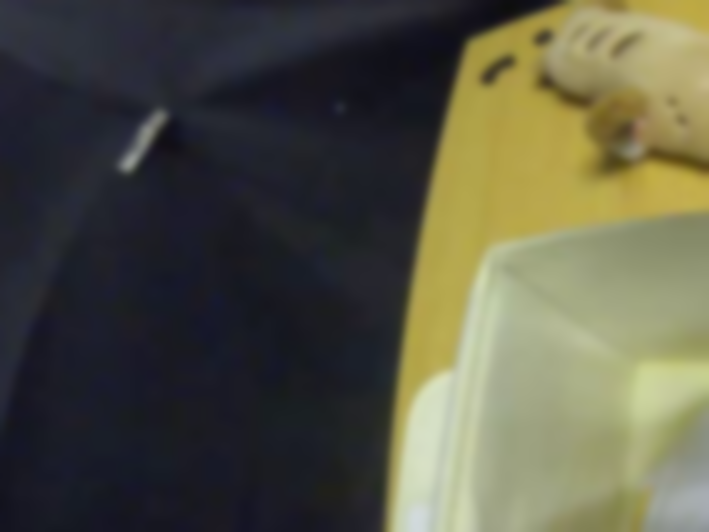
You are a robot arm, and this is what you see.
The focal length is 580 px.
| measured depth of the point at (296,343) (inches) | 33.7 |
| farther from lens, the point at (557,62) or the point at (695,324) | point at (557,62) |
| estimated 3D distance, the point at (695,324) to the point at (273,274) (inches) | 27.9 |
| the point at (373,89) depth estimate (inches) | 34.4 |
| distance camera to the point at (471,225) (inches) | 20.0 |
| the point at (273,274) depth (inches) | 34.7 |
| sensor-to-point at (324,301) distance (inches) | 35.7 |
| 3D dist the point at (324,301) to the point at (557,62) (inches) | 22.1 |
